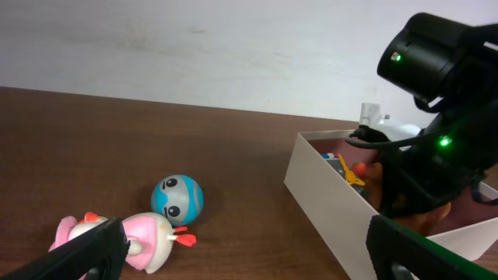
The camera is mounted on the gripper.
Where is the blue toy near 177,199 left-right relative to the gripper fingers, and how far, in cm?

7.8cm to the left

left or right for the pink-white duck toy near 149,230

left

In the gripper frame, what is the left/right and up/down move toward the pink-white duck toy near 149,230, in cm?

9.2cm to the left, 10.6cm down

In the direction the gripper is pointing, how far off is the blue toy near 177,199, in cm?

14.4cm

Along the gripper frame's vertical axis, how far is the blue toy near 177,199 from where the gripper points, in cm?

10.4cm down

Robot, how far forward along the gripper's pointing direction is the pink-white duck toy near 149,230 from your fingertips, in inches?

4.0in

